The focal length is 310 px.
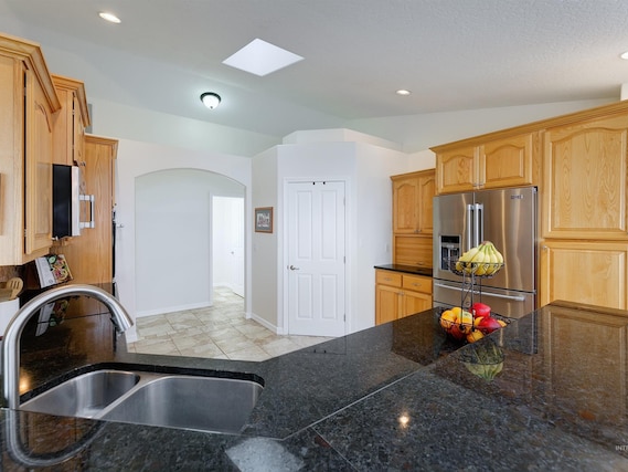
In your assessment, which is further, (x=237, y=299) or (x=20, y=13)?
(x=237, y=299)

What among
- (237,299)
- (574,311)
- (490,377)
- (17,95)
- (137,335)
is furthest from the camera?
(237,299)

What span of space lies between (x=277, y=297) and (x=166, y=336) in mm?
1521

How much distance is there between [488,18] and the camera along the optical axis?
2.04 metres

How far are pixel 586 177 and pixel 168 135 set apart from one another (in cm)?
493

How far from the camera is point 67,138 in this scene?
6.01ft

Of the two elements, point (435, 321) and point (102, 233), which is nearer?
point (435, 321)

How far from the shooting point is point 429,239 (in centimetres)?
397

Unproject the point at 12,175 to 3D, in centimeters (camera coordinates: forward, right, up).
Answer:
(100, -95, 19)

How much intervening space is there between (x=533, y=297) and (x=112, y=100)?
5.28m

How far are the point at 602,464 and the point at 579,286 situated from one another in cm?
264

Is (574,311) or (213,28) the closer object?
(574,311)

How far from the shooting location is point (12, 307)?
4.66 ft

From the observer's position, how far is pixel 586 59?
2382 millimetres

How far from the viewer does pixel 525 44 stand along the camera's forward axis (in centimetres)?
229

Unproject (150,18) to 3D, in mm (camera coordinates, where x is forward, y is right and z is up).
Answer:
(2590, -1344, 1788)

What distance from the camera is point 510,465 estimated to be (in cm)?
43

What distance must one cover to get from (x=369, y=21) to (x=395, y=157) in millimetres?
2297

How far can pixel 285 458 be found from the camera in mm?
456

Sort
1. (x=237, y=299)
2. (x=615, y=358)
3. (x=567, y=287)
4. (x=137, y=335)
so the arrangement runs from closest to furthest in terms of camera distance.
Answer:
1. (x=615, y=358)
2. (x=567, y=287)
3. (x=137, y=335)
4. (x=237, y=299)

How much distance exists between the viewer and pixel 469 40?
7.56 feet

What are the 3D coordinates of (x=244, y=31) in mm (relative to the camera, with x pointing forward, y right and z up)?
(2613, -578, 1697)

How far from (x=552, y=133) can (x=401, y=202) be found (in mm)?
1846
